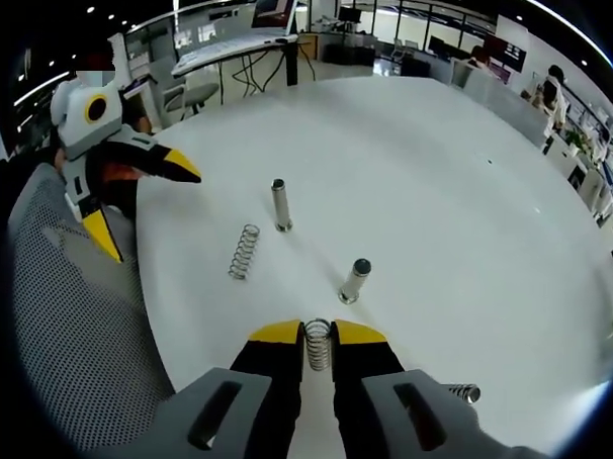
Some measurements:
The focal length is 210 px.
depth at the spot at pixel (169, 130) (cm): 37.7
nearest pick (the spot at pixel (386, 232), the spot at pixel (290, 138)): spot at pixel (386, 232)
the spot at pixel (158, 337) depth (cm): 14.4
more distant of the spot at pixel (303, 198) / the spot at pixel (258, 305): spot at pixel (303, 198)
